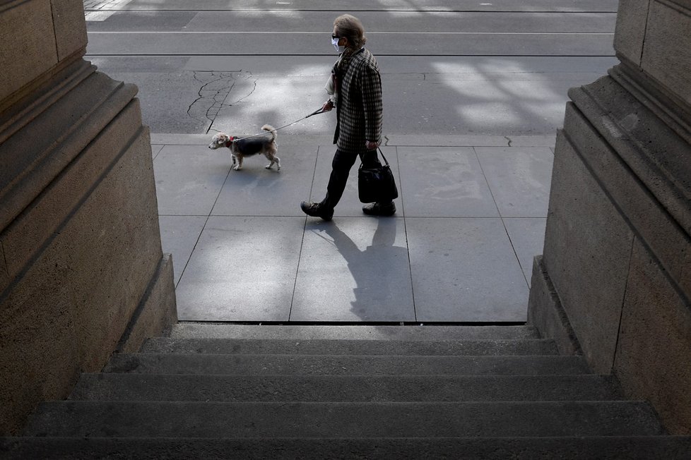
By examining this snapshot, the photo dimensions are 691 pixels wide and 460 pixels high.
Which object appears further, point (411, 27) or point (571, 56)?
point (411, 27)

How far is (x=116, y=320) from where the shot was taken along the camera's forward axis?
427 cm

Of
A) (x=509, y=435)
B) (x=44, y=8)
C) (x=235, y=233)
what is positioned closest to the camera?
(x=509, y=435)

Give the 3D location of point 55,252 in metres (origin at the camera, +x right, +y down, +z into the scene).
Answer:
(-1.31, 0.10, 3.31)

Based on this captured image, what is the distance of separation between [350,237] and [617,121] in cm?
372

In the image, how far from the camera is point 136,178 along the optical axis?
4.60 metres

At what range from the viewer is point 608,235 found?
12.6ft

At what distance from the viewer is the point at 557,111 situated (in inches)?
432

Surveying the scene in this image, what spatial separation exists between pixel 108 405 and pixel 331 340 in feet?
6.81

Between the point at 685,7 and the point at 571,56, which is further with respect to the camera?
the point at 571,56

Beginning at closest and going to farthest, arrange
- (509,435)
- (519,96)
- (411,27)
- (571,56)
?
(509,435) < (519,96) < (571,56) < (411,27)

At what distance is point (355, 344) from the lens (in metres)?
4.91

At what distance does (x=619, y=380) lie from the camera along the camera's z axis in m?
3.66

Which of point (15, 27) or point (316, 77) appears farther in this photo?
point (316, 77)

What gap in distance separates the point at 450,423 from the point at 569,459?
1.87 feet

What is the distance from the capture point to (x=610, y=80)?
425cm

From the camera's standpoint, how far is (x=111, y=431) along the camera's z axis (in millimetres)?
2959

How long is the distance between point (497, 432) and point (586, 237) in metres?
1.68

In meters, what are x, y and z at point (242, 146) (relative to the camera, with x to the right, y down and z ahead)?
(-1.21, -0.99, 8.64)

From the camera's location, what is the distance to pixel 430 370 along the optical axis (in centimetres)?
416

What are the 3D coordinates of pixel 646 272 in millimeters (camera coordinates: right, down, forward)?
(1345, 191, 3285)

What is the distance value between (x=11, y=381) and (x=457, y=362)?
246cm

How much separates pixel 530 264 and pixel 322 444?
4.50 m
